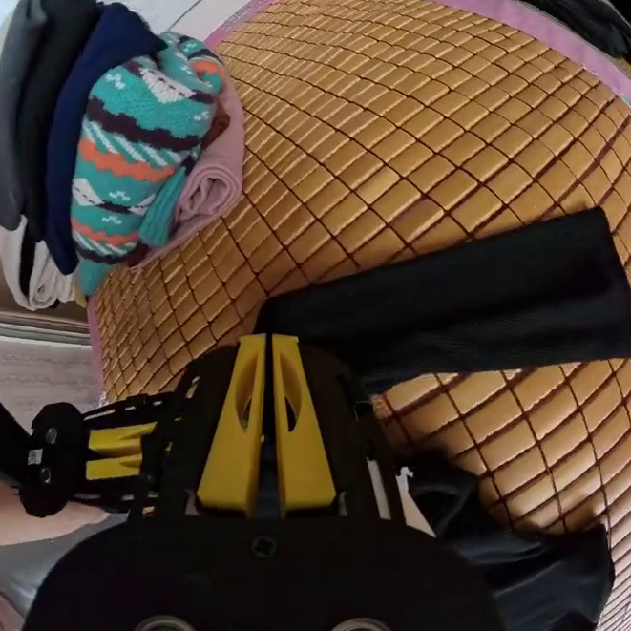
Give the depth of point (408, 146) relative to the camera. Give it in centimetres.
Maybe 16.7 centimetres.

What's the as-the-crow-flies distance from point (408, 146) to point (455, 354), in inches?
Around 5.6 inches, point to point.

